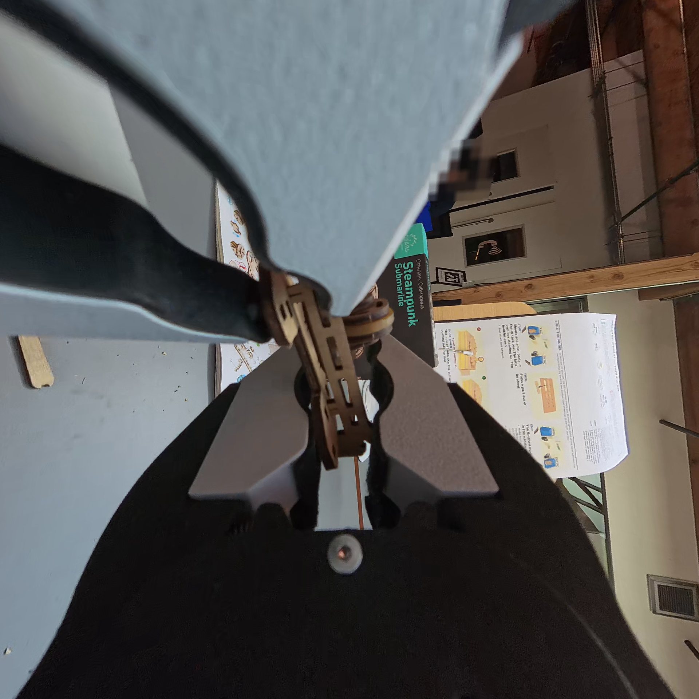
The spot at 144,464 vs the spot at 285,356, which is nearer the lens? spot at 285,356
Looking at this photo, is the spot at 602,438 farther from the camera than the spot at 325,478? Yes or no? yes
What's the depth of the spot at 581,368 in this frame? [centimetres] 52
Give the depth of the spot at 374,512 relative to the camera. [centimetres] 12
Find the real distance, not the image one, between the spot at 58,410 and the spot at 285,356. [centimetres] 14
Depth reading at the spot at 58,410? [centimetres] 16
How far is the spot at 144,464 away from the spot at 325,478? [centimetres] 28
